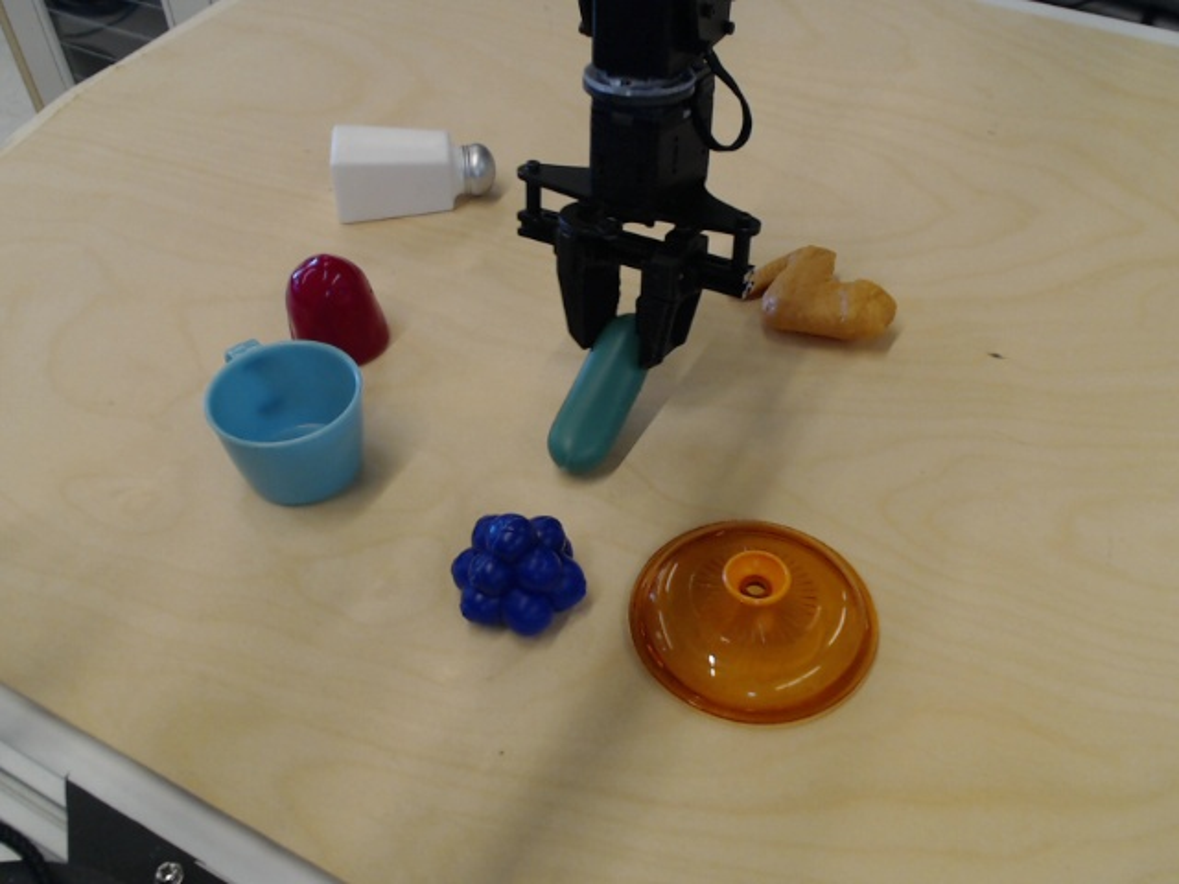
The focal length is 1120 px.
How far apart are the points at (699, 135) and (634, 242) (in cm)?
4.6
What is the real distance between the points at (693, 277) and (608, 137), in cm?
6.0
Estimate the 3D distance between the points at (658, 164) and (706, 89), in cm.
3.9
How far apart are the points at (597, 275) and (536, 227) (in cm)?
3.1
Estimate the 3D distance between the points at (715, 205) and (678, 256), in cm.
2.4
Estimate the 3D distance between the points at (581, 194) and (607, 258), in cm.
2.9
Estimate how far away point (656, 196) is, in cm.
40.7
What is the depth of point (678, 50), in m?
0.385
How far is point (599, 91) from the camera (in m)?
0.384
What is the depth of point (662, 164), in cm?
40.3
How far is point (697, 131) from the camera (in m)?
0.419
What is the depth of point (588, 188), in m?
0.419
